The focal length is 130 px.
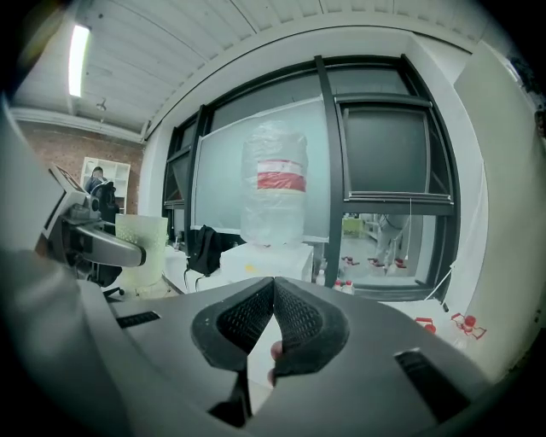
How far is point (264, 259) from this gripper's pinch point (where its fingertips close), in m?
0.30

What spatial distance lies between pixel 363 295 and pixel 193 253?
1.58 m

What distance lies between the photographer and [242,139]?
1.20 meters

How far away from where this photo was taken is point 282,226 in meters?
0.41

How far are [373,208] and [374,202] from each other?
0.132 feet

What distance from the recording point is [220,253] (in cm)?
119.1

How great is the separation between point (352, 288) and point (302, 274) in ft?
1.94

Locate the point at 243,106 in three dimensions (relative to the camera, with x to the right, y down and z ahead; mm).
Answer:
(-389, -1324, 1294)

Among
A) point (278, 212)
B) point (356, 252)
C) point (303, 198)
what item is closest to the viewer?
point (278, 212)

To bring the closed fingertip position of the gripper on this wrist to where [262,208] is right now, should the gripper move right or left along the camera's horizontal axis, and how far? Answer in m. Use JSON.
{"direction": "left", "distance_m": 0.034}

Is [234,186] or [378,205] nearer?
[378,205]

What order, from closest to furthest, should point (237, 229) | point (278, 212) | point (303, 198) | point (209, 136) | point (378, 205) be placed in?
point (278, 212) < point (303, 198) < point (378, 205) < point (237, 229) < point (209, 136)

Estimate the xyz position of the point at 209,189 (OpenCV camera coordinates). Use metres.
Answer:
(-0.772, -0.282, 1.408)

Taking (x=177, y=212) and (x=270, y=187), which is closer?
(x=270, y=187)

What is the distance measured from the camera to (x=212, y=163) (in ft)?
4.57

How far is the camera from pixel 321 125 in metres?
0.88

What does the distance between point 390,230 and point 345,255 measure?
17.48 inches

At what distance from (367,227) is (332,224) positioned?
383 mm

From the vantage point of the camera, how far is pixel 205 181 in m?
1.45

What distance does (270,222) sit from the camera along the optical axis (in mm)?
398

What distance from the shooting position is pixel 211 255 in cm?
113.3

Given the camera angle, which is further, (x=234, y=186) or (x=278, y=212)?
(x=234, y=186)

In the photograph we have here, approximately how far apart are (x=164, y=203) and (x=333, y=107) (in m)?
2.69

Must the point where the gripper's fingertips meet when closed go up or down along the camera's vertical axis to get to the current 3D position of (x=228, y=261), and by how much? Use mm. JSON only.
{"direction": "down", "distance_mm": 119}

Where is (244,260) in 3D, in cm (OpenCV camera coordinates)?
(-10.1, 15.4, 40.4)

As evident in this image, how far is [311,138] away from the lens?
91.6cm

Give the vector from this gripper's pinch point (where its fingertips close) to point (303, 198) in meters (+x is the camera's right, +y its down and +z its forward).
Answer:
(0.109, -0.109, 0.352)
